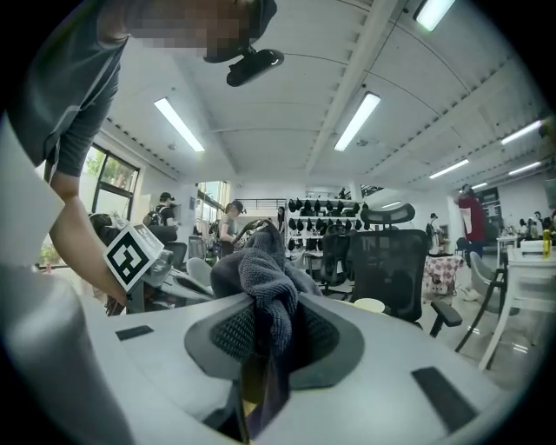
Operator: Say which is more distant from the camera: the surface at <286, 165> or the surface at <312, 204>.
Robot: surface at <286, 165>
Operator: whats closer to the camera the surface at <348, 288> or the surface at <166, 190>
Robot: surface at <348, 288>
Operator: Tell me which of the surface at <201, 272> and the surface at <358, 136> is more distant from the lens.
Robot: surface at <358, 136>
